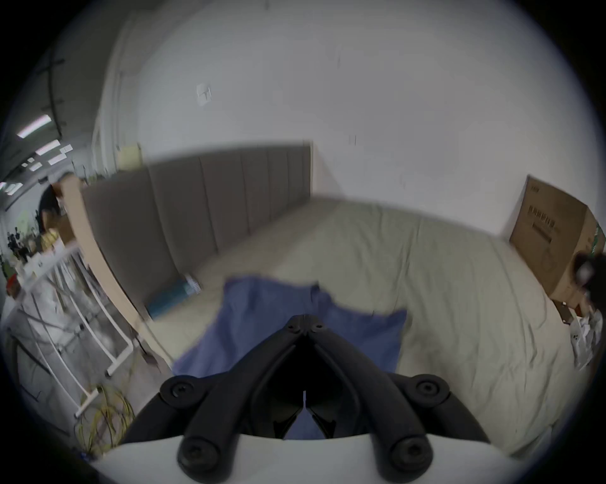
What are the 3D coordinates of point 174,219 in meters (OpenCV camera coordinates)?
(-0.325, -0.059, 0.378)

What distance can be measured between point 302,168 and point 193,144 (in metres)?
1.402

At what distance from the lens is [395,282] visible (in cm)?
42.7

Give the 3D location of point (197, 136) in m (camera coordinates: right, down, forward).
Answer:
(-1.079, -1.081, 1.415)

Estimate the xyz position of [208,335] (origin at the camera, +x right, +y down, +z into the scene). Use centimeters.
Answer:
(-17.6, 17.3, 27.6)

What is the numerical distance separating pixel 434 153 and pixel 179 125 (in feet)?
7.929

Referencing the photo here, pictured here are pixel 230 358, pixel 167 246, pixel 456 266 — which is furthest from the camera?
pixel 456 266

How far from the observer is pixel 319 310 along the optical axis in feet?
1.139

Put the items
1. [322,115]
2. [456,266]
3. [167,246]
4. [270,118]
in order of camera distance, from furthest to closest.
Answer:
[270,118], [322,115], [456,266], [167,246]

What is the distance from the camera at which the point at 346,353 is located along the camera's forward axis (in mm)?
67

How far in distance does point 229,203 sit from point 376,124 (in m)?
0.918

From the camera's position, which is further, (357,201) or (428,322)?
(357,201)

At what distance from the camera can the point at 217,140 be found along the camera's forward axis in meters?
1.336

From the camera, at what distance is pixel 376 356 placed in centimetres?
26.0

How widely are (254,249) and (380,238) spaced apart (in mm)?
448

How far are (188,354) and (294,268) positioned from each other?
332 millimetres

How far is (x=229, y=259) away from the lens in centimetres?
52.1

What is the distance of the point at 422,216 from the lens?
83.6 cm

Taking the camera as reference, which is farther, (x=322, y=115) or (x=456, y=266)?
(x=322, y=115)

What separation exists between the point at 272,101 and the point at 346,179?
2.525 ft

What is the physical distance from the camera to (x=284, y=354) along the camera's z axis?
0.233 ft

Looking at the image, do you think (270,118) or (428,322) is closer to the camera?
(428,322)

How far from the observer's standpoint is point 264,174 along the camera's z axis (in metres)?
0.677
